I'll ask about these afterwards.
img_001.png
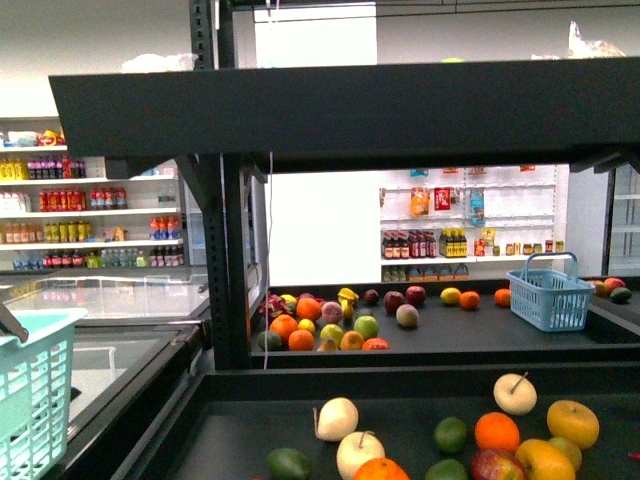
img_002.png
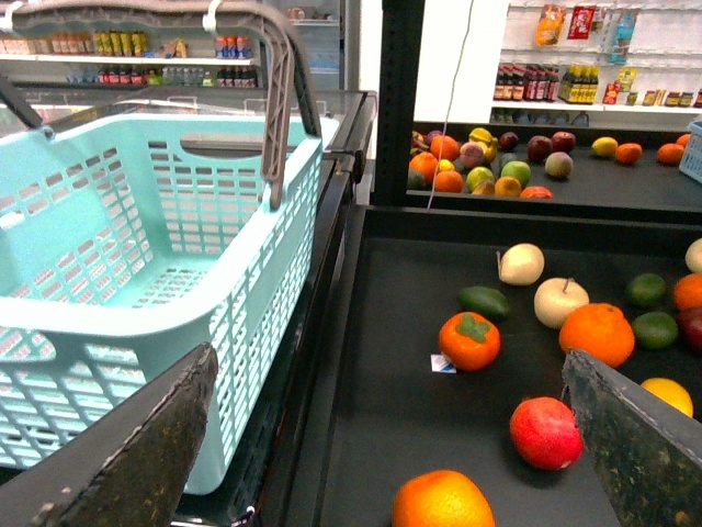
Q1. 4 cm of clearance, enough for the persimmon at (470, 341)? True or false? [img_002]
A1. false

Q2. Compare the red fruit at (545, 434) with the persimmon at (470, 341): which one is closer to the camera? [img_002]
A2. the red fruit

